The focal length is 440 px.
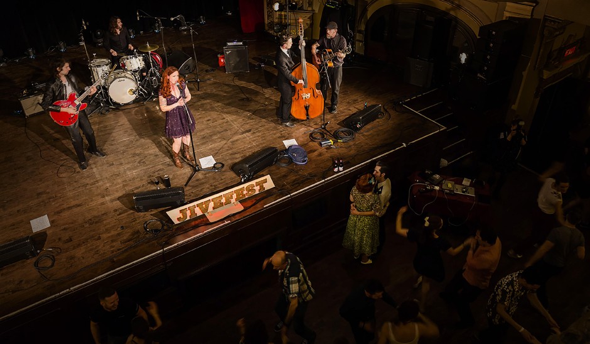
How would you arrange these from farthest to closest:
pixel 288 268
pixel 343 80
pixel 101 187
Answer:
pixel 343 80, pixel 101 187, pixel 288 268

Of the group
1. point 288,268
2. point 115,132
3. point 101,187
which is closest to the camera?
point 288,268

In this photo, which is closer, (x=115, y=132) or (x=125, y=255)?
(x=125, y=255)

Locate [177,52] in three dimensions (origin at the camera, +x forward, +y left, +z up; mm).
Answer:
(9125, 2408, 2453)

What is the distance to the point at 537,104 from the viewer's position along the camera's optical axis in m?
8.03

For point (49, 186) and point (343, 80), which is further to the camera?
point (343, 80)

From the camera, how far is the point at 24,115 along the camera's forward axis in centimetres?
791

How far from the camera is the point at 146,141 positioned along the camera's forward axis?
7.18 meters

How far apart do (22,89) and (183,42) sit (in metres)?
3.64

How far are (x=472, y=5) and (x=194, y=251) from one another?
6264 millimetres

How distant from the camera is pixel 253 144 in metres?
7.00

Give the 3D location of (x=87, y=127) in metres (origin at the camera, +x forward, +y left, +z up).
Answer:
(6.38, 2.98, 0.63)

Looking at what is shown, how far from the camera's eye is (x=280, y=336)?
17.2 ft

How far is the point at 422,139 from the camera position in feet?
23.1

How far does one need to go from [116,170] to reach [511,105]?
6.84 metres

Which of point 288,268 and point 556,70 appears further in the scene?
point 556,70

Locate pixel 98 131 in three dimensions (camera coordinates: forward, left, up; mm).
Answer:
(7422, 3282, 672)

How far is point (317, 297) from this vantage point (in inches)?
225

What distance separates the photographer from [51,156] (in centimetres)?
688

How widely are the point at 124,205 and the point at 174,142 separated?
45.5 inches

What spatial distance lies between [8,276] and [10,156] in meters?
2.68

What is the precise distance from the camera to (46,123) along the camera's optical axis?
25.3ft

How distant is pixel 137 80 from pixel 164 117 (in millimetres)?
1000
